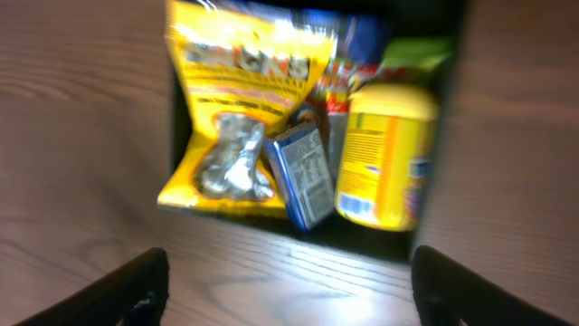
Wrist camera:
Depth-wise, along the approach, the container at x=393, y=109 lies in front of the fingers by 10.5 cm.
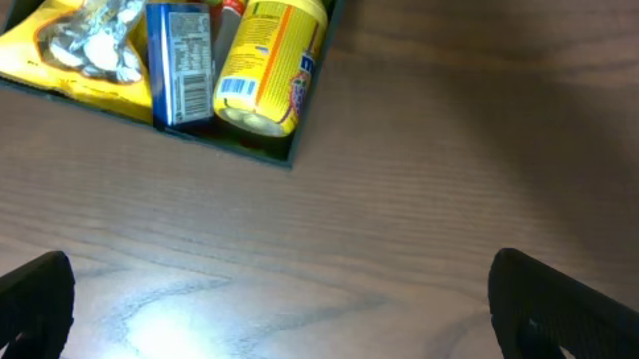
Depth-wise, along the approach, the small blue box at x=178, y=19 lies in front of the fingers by 19.3 cm.
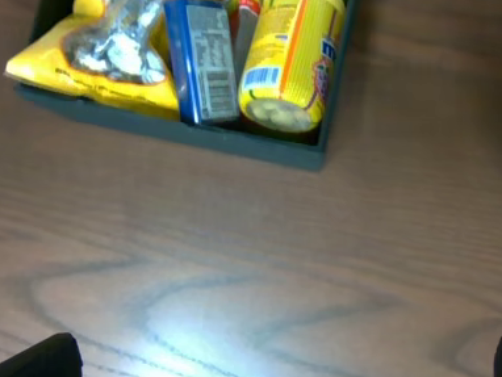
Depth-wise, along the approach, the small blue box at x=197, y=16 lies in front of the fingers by 21.0 cm.
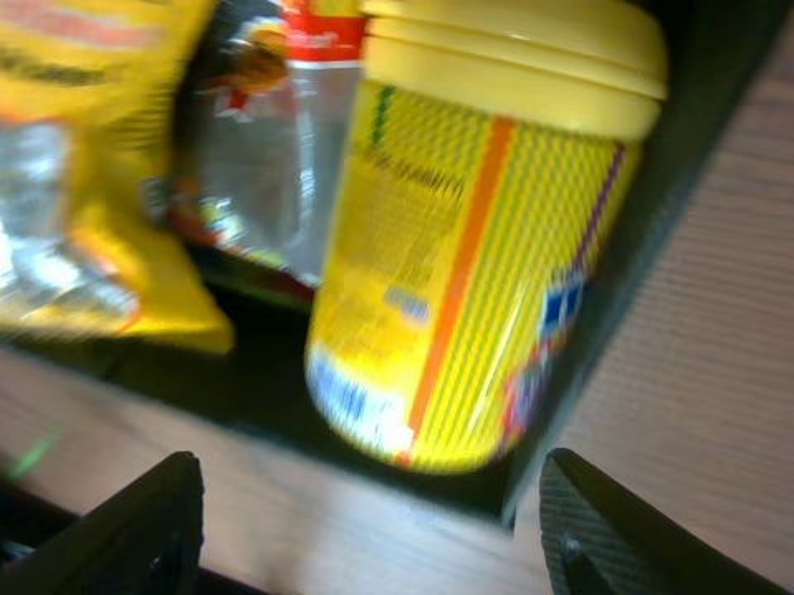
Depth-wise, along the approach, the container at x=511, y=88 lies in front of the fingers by 1.6 cm.
